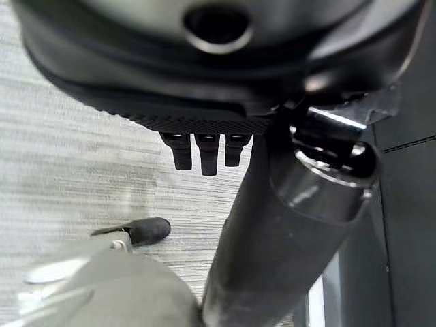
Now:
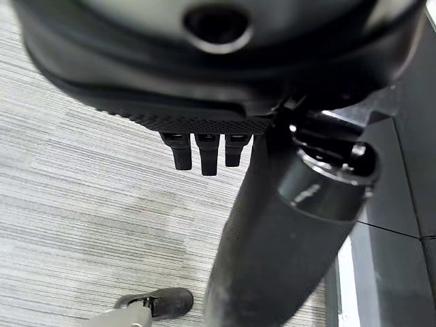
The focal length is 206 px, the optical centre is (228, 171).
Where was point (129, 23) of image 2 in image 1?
on the gripper
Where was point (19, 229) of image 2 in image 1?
out of view
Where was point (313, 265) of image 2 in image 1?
on the gripper
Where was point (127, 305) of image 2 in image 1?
[99, 235]
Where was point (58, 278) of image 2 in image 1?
[20, 221]
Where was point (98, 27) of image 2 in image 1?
on the gripper
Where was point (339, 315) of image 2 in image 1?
hidden
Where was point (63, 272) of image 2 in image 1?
[24, 215]
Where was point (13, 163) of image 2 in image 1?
out of view
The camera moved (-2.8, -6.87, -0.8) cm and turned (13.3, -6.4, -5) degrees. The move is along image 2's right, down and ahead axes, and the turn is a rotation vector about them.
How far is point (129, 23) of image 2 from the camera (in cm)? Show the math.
In image 1: it moves with the camera, so can't triangulate
Depth by eye ~ 4.3 cm
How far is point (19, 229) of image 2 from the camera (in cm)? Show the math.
In image 1: out of view, so can't triangulate
Depth by eye ~ 47.6 cm
